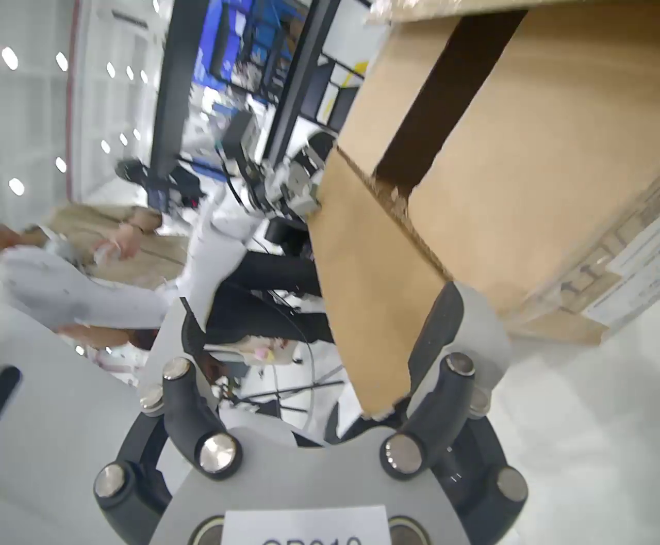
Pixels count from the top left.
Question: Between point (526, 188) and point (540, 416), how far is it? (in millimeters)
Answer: 212

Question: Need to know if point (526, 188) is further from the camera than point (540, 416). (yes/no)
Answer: No.

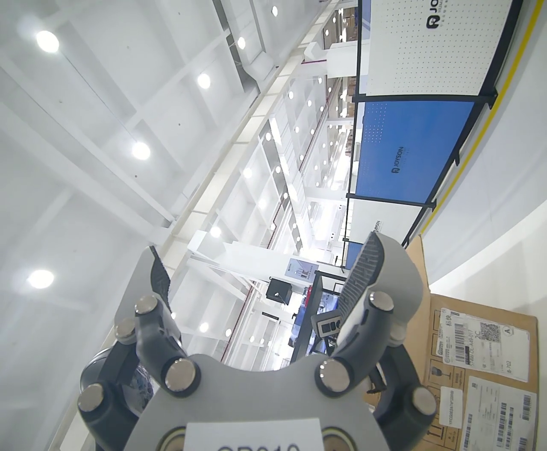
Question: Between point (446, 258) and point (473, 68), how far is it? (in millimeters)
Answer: 1735

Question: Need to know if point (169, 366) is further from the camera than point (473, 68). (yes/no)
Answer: No.

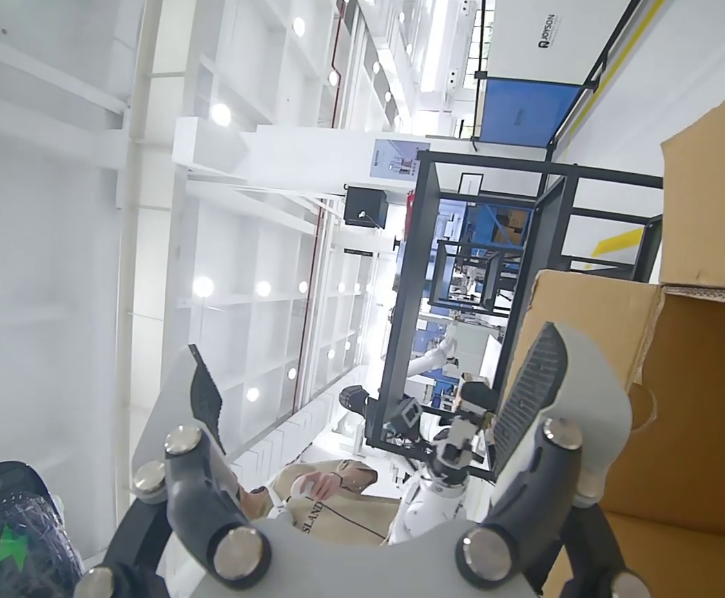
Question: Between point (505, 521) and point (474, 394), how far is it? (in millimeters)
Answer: 502

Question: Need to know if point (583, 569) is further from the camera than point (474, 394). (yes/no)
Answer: No.

